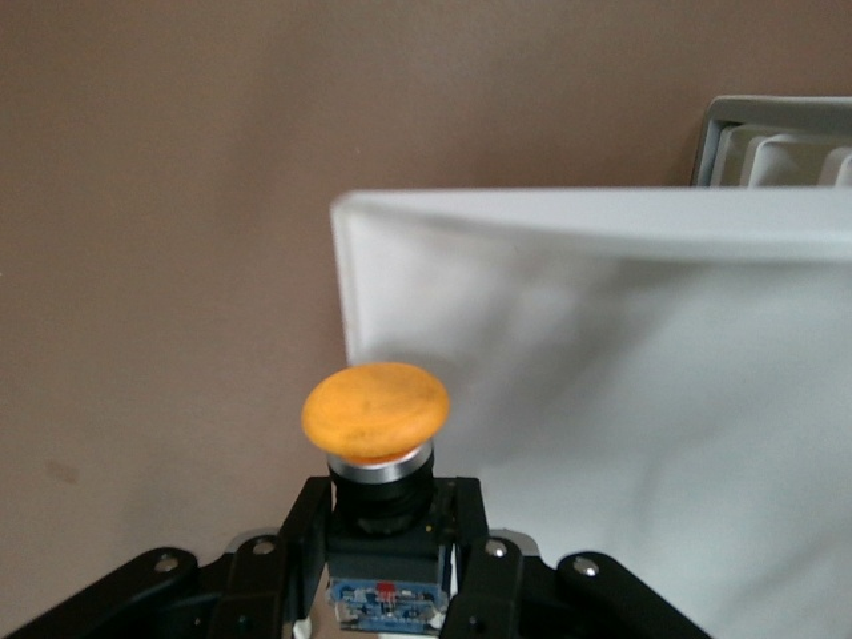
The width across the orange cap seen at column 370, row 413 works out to 1.5 inches.
